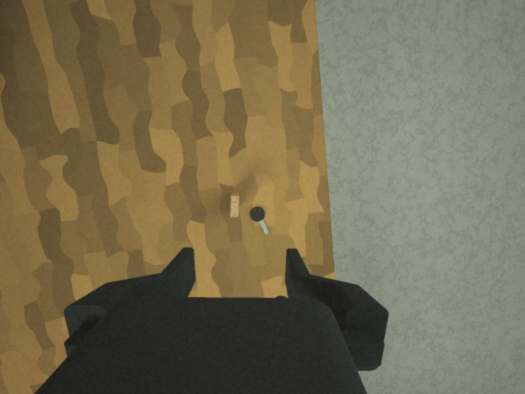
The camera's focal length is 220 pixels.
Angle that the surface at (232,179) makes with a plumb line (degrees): 90 deg
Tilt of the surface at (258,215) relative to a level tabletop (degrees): 0 deg
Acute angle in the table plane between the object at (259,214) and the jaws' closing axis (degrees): 56 deg
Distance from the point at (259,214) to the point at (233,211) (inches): 3 inches
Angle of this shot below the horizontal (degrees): 80 deg
